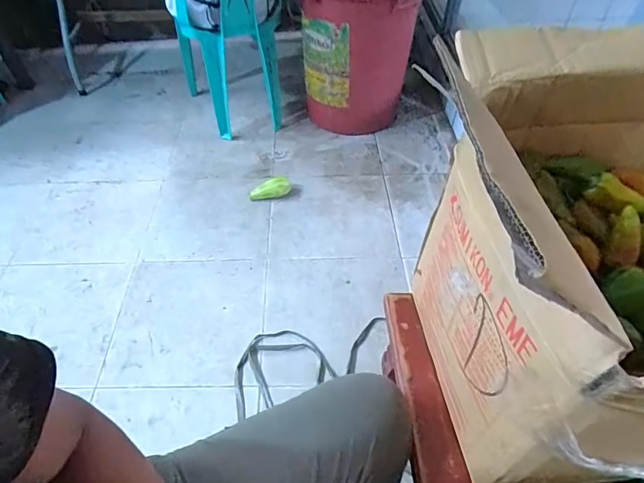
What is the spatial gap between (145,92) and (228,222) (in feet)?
3.111

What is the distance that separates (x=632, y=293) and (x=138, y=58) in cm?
218.7

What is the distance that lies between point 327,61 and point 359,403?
1.311 meters

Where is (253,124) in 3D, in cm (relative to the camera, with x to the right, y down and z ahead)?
(-28.0, -47.2, 177.1)

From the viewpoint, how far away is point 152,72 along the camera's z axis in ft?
6.590

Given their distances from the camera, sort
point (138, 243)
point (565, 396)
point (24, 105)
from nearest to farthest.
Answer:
point (565, 396) < point (138, 243) < point (24, 105)

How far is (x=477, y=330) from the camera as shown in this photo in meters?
0.476

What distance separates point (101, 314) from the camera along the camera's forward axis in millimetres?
1166

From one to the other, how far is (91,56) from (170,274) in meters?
1.426

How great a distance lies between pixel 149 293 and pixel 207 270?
0.580 ft

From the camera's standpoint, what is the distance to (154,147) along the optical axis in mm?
1725

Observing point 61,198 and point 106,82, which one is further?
point 106,82

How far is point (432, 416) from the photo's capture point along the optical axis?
58.1 cm

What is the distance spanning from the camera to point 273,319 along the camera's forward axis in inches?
45.58

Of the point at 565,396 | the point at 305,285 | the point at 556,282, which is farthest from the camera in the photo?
the point at 305,285

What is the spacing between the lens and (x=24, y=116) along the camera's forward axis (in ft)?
6.324

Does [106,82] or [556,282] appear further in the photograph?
[106,82]

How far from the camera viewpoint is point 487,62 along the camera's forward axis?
0.509 m

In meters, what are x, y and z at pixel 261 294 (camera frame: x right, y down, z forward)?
(-0.170, 0.148, 1.229)

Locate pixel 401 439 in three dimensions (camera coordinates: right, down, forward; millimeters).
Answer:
(98, 247, 561)

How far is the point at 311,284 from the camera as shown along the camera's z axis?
4.144 ft

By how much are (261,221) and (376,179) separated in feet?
1.461
